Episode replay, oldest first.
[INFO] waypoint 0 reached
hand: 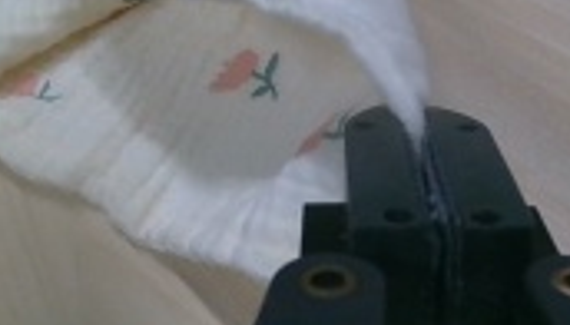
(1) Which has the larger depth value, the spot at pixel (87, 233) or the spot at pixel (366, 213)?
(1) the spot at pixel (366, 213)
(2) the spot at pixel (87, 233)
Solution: 2
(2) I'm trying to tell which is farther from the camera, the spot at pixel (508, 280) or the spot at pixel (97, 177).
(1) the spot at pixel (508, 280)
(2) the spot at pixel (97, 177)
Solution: 2
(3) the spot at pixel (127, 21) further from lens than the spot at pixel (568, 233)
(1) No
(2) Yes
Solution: 2
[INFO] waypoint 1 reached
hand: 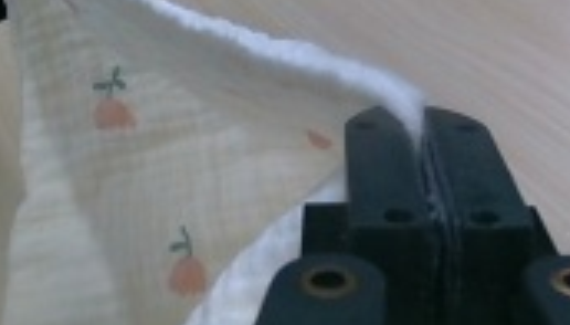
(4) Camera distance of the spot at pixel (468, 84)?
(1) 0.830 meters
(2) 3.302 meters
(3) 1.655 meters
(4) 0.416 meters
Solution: 4
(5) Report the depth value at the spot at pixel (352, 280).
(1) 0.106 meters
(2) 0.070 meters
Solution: 2
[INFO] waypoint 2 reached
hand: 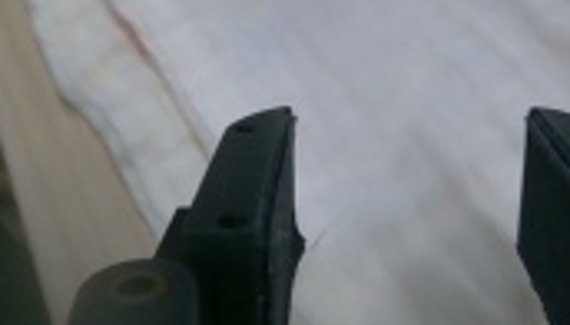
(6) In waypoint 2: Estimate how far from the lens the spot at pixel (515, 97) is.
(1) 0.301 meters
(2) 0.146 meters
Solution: 2
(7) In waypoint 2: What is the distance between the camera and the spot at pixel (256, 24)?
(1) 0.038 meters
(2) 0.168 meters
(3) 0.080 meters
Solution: 2
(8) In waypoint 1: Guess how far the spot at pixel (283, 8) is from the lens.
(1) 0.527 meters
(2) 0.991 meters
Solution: 1
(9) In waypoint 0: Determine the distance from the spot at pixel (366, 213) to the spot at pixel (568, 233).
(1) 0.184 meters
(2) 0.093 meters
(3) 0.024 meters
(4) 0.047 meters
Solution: 2
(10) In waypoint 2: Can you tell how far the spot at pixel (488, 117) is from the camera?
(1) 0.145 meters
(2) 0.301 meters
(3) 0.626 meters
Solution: 1
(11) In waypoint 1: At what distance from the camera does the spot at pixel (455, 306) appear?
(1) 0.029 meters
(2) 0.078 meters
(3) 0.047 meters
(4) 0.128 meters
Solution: 2
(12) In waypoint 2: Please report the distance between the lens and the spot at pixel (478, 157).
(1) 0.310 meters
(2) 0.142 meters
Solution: 2
